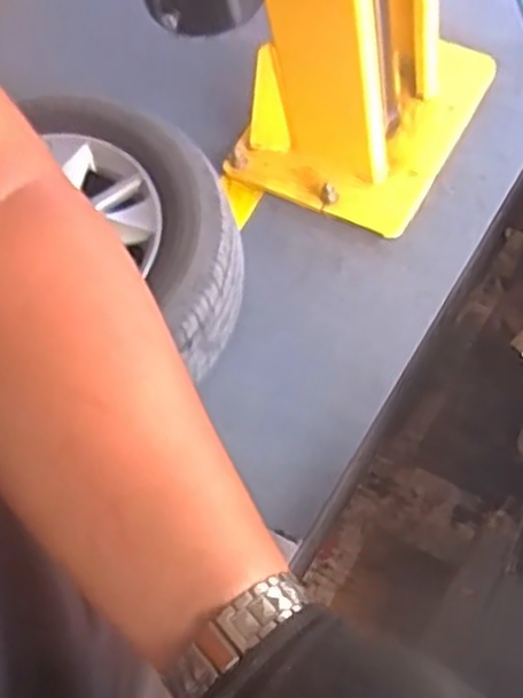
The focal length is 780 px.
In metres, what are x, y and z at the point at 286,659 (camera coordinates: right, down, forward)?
(0.008, 0.112, 0.269)

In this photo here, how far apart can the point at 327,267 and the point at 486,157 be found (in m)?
0.418

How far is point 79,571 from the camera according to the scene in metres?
0.305

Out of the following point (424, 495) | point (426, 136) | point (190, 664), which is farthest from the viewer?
point (426, 136)

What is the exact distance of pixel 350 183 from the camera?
1575mm

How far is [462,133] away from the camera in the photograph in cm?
163.8

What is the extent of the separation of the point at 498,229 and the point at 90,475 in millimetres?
356

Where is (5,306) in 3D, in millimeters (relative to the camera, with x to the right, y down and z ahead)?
(-96, -14, 320)

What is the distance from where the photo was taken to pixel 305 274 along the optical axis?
1596mm

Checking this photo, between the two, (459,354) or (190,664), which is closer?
(190,664)

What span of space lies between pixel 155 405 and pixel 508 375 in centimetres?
27.8

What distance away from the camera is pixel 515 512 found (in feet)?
1.370

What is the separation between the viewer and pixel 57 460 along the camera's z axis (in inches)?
12.12

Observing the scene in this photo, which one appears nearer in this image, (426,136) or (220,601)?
(220,601)

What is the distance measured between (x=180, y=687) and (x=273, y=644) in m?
0.043

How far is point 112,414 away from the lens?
1.003ft

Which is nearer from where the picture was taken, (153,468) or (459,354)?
(153,468)

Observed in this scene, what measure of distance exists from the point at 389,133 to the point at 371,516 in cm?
124.5

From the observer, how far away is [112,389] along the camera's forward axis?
311 mm

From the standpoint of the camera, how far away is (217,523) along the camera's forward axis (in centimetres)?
29.5

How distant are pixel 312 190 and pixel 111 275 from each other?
1.301m

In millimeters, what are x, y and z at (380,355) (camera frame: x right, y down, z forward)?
(221, 14, 1451)

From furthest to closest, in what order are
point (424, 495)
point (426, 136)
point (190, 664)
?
point (426, 136) → point (424, 495) → point (190, 664)
